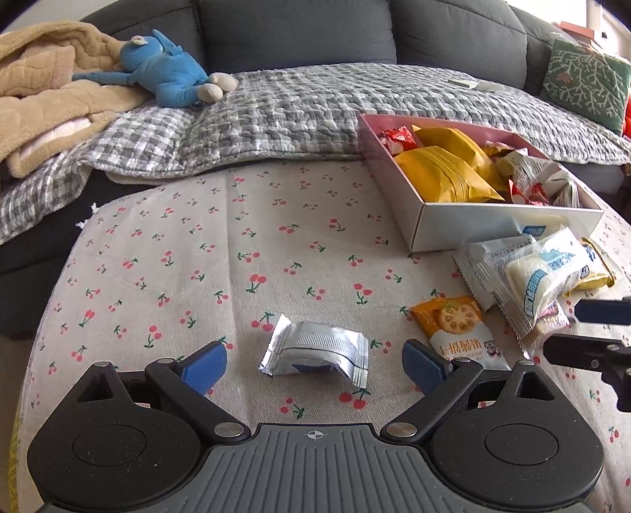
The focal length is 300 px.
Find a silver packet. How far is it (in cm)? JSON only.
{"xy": [299, 348], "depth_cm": 13.9}
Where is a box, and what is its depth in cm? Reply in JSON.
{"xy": [430, 227], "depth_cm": 20.6}
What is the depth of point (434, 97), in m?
0.37
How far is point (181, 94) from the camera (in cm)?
46.6
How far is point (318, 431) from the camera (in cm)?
6.2
